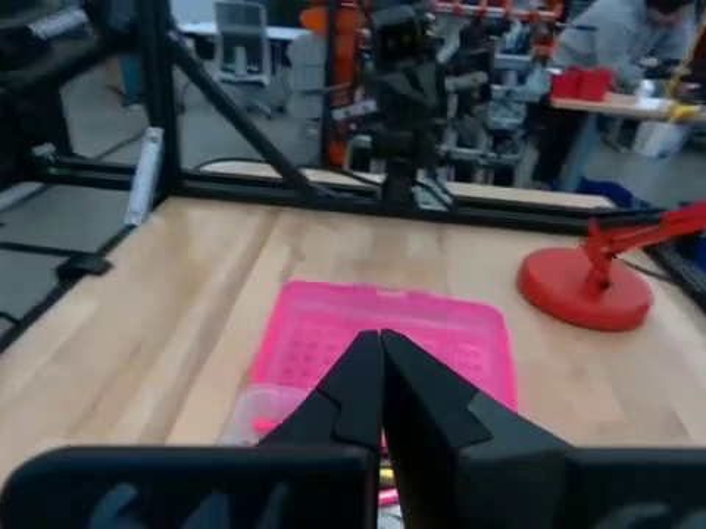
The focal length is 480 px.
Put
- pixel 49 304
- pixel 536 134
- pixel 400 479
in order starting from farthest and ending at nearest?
1. pixel 536 134
2. pixel 49 304
3. pixel 400 479

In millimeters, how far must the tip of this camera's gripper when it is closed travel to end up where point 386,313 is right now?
356

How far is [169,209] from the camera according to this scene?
0.653 m

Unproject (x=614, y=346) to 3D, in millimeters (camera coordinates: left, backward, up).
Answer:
(-259, -484, -81)

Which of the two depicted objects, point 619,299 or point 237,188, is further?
point 237,188

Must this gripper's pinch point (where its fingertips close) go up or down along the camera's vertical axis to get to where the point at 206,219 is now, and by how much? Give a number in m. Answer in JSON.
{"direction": "up", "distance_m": 0.079}

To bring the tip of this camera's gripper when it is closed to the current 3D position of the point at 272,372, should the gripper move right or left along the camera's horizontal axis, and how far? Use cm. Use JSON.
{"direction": "left", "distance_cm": 7.5}

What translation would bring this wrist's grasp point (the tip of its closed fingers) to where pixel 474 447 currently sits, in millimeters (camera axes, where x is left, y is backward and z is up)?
(-9, 51, -3)

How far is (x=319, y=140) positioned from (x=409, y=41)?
196.2cm

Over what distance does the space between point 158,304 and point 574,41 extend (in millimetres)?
2044

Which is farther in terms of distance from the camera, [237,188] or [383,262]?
[237,188]

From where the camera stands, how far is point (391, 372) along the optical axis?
0.085 m

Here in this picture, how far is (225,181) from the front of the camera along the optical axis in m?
0.726

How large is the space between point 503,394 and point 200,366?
258 millimetres

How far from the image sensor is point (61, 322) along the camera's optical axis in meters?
0.434

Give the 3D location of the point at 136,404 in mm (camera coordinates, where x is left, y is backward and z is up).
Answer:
(170, -363, -110)

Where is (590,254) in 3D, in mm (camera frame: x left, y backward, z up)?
(-254, -522, 10)

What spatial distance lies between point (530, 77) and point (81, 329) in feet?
6.174

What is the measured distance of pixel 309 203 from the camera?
2.251 ft

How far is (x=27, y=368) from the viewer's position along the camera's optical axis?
1.255 feet

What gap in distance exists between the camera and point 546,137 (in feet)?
7.025

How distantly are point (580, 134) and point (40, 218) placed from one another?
7.916 feet

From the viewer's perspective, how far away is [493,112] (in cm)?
196.5

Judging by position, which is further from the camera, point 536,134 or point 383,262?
point 536,134

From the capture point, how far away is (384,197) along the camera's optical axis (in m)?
0.690

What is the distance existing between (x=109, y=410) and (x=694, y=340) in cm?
55.8

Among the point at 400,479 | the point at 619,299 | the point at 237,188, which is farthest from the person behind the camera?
the point at 237,188
